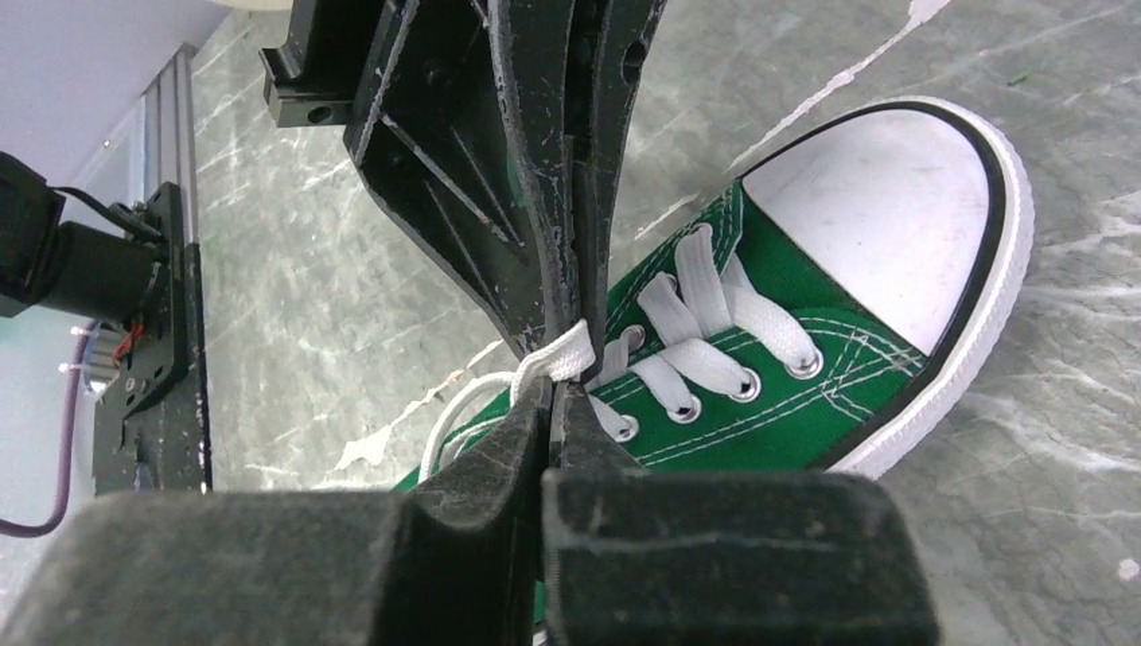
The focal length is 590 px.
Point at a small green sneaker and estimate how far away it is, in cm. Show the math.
Location: (806, 322)
Opposite edges: (725, 190), (929, 430)
Span in the image = √((929 − 725)² + (430 − 190)²) = 315 px
Real span ≈ 8.4 cm
Depth = focal length × real span / span in the image = 590 × 8.4 / 315 = 15.7 cm
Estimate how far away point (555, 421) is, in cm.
11.3
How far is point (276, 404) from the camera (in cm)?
33.1
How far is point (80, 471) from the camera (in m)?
0.425
